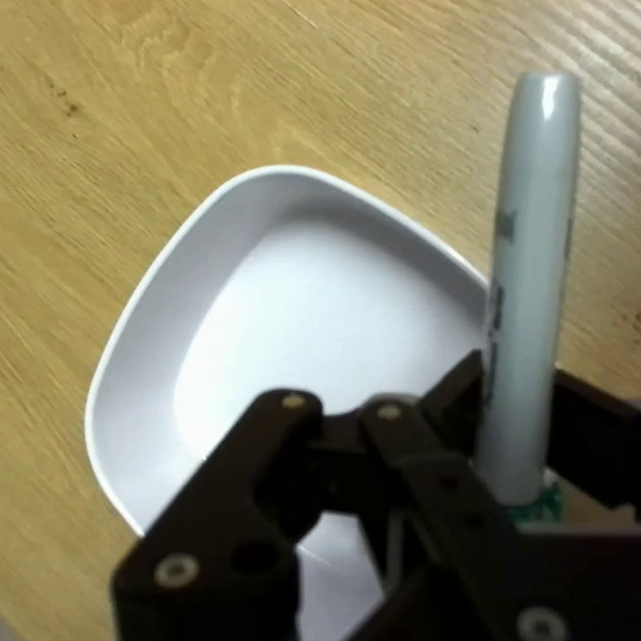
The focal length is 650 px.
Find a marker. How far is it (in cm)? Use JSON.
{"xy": [529, 285], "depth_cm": 12.9}
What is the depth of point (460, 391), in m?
0.14
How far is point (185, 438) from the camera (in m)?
0.34
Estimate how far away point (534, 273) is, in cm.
12.9
